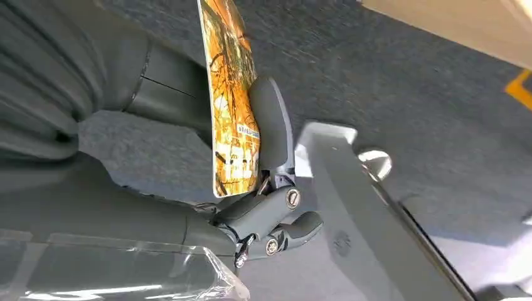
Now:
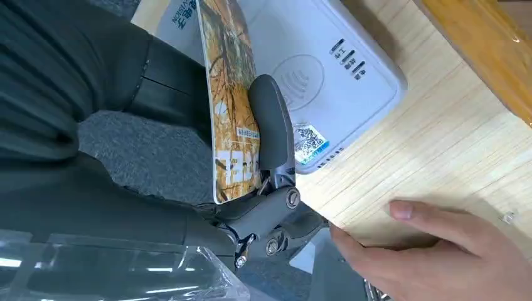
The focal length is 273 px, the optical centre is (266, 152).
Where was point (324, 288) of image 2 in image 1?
[327, 174]
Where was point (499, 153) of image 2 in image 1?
out of view
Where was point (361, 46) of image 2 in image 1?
out of view
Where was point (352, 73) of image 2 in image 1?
out of view
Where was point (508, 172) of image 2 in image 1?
out of view
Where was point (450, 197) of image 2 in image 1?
out of view
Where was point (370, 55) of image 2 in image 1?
out of view
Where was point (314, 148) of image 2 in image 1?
out of view
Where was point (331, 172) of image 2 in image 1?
out of view
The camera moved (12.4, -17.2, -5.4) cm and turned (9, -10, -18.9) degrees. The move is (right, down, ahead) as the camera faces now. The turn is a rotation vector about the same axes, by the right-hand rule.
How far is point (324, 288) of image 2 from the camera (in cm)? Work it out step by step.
Match in image 1: (327, 174)
Lens distortion: small
With the camera's turn undone = (327, 174) rotated by (-9, 10, 18.9) degrees = (363, 249)
Disparity in x = 363 - 324 = 39 px
Pixels from centre = 363 - 266 = 97 px
Depth = (focal length * move right - pixels from centre * move ahead) / disparity = (273 * 12.4 - 97 * (-5.4)) / 39 = (3385.2 - (-523.8)) / 39 = 3909 / 39 = 100.2 cm
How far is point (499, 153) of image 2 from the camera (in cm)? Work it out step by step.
Match in image 1: out of view, so can't triangulate
Estimated depth: about 19.5 cm
